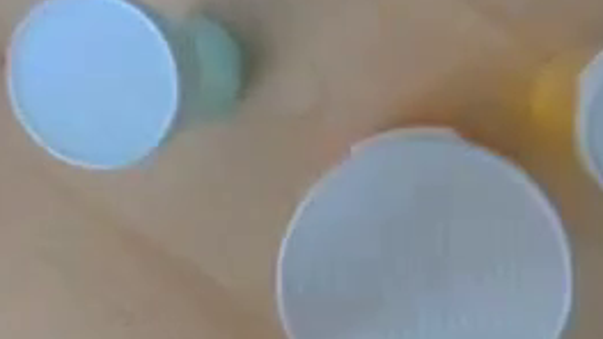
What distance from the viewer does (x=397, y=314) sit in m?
0.111

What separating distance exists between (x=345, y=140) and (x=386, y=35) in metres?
0.026

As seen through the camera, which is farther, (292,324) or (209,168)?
(209,168)

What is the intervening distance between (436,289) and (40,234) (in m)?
0.118

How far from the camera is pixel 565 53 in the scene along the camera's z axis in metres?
0.164

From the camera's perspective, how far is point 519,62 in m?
0.172

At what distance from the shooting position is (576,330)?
180 mm

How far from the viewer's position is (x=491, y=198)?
0.362ft

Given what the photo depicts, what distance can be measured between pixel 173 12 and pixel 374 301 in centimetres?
9.7

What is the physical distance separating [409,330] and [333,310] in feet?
0.040

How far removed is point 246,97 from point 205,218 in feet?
0.103

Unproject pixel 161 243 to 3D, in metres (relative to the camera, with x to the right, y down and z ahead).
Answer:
(-0.034, 0.019, 0.189)

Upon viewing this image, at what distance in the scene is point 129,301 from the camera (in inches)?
7.56

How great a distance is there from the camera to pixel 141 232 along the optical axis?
0.189 metres

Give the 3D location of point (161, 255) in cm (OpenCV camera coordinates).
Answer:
(-3.4, 2.2, 18.9)

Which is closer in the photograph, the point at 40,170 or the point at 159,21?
the point at 159,21

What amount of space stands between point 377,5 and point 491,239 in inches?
3.18

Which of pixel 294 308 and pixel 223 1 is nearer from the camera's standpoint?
pixel 294 308

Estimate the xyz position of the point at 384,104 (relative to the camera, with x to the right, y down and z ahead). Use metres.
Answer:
(0.020, -0.015, 0.178)

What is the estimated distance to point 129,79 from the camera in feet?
0.384

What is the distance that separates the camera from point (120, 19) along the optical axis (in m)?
0.116
